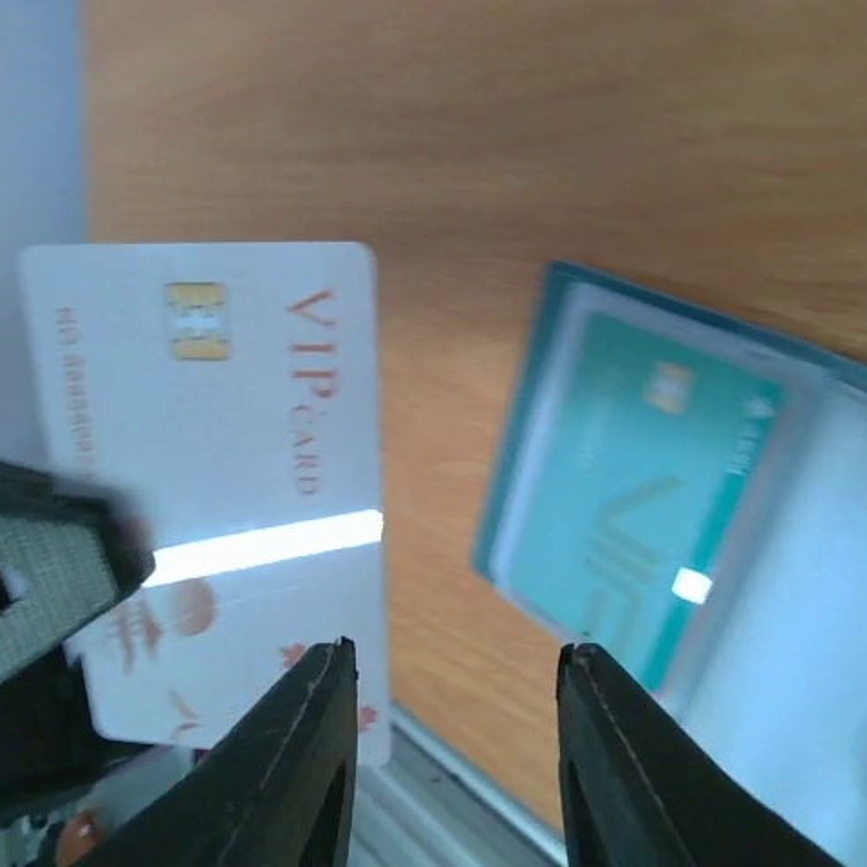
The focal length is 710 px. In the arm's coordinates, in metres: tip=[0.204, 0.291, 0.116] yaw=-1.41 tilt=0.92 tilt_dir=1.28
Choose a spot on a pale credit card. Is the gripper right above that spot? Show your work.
Pale credit card: at (206, 371)
Spot straight below the gripper: (771, 560)
Gap right in the image ≈ -0.037 m
Gap up in the image ≈ 0.041 m
Image right, in the arm's axes = (cos(yaw), sin(yaw)) = (cos(-1.41), sin(-1.41)) = (0.160, -0.987)
Image up, in the arm's axes = (-sin(yaw), cos(yaw)) = (0.987, 0.160)
Move = gap right × image right + gap up × image up = -0.037 × (0.160, -0.987) + 0.041 × (0.987, 0.160) = (0.035, 0.043) m
New position = tip + move = (0.204, 0.291) + (0.035, 0.043) = (0.239, 0.334) m
Length of the move = √(0.035² + 0.043²) = 0.055 m
Lined up (within 0.02 m)? 0.055 ≥ 0.02, so no
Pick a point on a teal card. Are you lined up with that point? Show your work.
Teal card: at (656, 434)
Spot straight below the gripper: (771, 560)
Gap right in the image ≈ -0.029 m
Gap up in the image ≈ 0.025 m
Image right, in the arm's axes = (cos(yaw), sin(yaw)) = (cos(-1.41), sin(-1.41)) = (0.160, -0.987)
Image up, in the arm's axes = (-sin(yaw), cos(yaw)) = (0.987, 0.160)
Move = gap right × image right + gap up × image up = -0.029 × (0.160, -0.987) + 0.025 × (0.987, 0.160) = (0.020, 0.033) m
New position = tip + move = (0.204, 0.291) + (0.020, 0.033) = (0.224, 0.324) m
Length of the move = √(0.020² + 0.033²) = 0.039 m
Lined up (within 0.02 m)? 0.039 ≥ 0.02, so no
